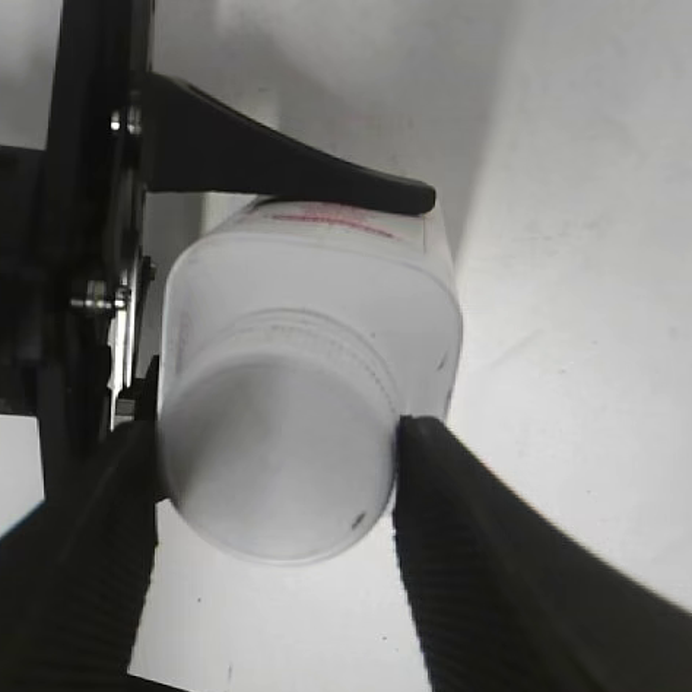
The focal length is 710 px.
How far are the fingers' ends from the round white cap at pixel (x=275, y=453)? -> 7 millimeters.
